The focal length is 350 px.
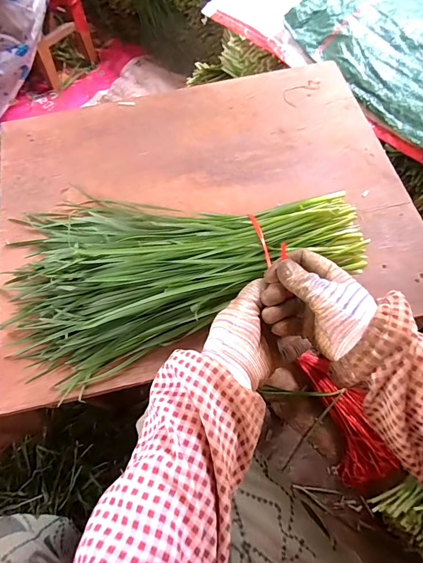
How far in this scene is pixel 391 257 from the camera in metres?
0.471

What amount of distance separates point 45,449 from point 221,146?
2.079 feet

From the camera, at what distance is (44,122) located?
0.594m

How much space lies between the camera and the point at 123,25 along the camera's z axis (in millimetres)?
1285

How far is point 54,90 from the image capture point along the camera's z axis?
48.78 inches

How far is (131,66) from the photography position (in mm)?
1227

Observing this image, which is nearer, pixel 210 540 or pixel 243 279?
pixel 210 540

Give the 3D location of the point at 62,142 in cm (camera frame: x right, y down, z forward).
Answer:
(-24.5, -22.9, 57.7)

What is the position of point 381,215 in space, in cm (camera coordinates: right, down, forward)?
(24.3, -9.4, 49.7)

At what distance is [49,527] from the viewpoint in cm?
44.1

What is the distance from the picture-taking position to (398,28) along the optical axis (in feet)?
2.167

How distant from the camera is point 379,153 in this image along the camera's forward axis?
1.773ft

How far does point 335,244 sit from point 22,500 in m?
0.693

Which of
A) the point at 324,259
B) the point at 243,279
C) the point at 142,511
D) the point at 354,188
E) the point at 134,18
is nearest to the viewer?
the point at 142,511

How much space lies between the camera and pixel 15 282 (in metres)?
0.466

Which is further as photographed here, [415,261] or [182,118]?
[182,118]

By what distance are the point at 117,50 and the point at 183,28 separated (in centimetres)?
31.8

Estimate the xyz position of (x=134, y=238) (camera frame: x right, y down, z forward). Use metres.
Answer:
(-0.095, -0.053, 0.429)

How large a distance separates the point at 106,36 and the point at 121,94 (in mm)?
362

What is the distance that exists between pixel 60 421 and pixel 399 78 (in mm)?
960

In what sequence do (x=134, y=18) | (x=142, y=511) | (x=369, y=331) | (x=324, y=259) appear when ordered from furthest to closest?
(x=134, y=18) > (x=324, y=259) > (x=369, y=331) > (x=142, y=511)

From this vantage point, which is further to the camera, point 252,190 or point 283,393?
point 283,393

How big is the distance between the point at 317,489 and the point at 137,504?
631mm
